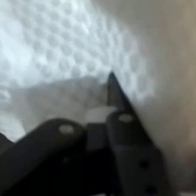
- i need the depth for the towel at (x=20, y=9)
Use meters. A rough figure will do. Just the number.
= 0.16
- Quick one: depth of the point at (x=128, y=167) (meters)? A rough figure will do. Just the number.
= 0.10
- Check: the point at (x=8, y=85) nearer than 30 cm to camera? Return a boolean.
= true
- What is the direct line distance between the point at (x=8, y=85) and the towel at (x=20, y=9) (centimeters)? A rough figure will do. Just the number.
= 3
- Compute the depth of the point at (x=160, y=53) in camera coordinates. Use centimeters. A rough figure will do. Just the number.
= 12
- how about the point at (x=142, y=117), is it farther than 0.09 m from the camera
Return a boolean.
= true
